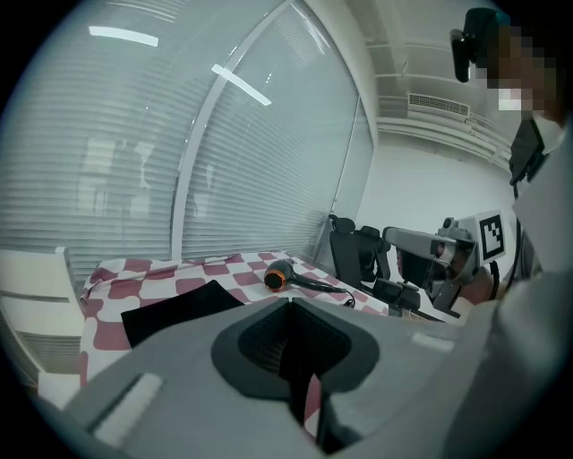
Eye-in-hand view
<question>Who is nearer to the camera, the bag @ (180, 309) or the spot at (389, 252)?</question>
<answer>the bag @ (180, 309)</answer>
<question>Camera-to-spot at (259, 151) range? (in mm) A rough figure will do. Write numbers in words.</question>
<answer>five hundred one millimetres</answer>
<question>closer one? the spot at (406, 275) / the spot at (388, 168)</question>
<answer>the spot at (406, 275)</answer>
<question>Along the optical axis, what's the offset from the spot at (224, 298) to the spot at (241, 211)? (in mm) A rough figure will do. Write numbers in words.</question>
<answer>two hundred forty millimetres</answer>
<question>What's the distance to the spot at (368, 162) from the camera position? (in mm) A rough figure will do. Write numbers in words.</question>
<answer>one thousand seven hundred eight millimetres</answer>
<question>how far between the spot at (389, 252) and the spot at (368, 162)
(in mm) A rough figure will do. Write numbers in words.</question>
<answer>one thousand three hundred seventy-two millimetres</answer>
